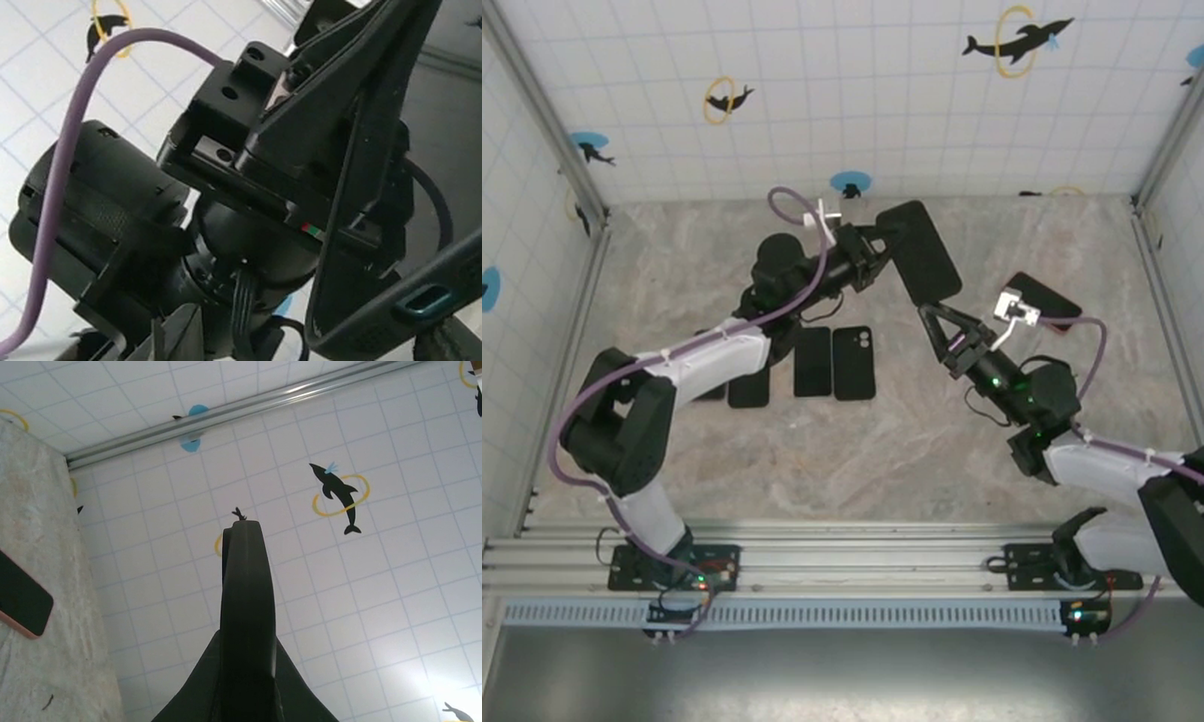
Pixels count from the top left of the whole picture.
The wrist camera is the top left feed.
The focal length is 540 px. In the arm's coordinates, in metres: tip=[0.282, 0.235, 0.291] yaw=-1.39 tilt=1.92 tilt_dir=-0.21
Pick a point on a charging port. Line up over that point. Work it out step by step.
Charging port: at (425, 302)
Where the gripper would land: (319, 339)
Gap right in the image ≈ 0.018 m
Gap up in the image ≈ -0.018 m, ignoring height (the point only appears above the landing spot because of the viewpoint)
Image right, in the arm's axes = (cos(yaw), sin(yaw)) = (cos(-1.39), sin(-1.39)) = (0.180, -0.984)
Image up, in the arm's axes = (-sin(yaw), cos(yaw)) = (0.984, 0.180)
Move = gap right * image right + gap up * image up = 0.018 * (0.180, -0.984) + (-0.018) * (0.984, 0.180) = (-0.014, -0.021) m
Goal = tip + move = (0.282, 0.235) + (-0.014, -0.021) = (0.268, 0.214) m
Length of the move = sqrt((-0.014)^2 + (-0.021)^2) = 0.025 m
Lined up to begin with (within 0.02 m)? 0.025 >= 0.02, so no
